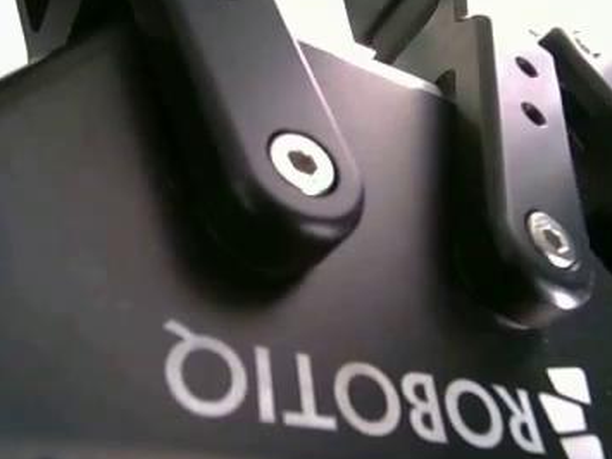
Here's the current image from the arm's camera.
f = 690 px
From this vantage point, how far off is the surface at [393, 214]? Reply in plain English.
Close to 8.9 centimetres.

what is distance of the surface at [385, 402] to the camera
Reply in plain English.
Looks like 7.3 centimetres.

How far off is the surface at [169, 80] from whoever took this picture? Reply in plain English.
The camera is 7.9 centimetres from the surface at [169, 80].

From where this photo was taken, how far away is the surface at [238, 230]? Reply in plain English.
Its depth is about 7.1 centimetres.

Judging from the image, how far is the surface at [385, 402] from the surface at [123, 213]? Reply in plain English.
About 3.4 centimetres.

